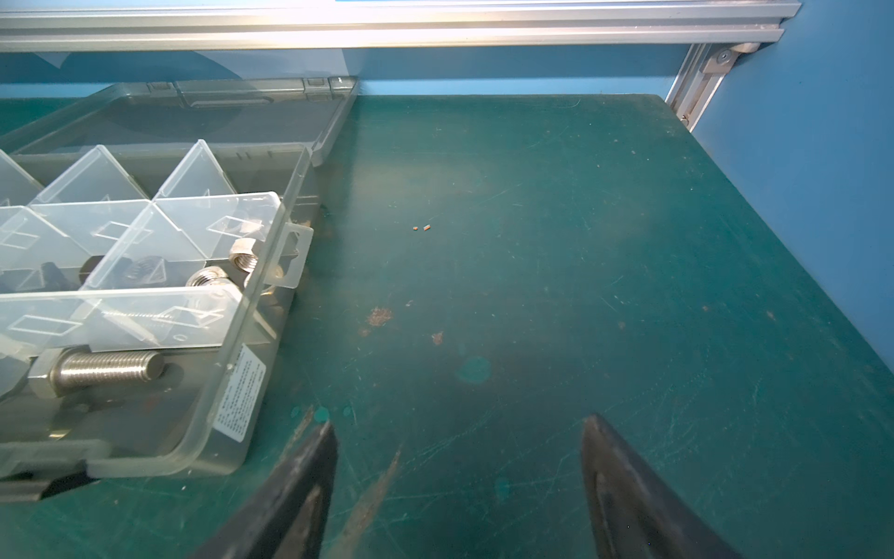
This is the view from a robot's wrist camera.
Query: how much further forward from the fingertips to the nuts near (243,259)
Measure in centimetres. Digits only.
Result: 13.3
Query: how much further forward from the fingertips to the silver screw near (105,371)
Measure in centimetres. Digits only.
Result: 6.9
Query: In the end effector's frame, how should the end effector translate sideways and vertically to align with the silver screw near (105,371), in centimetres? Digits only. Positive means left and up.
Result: 19.4, -3.7
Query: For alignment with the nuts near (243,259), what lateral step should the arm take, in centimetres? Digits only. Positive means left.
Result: 14.4
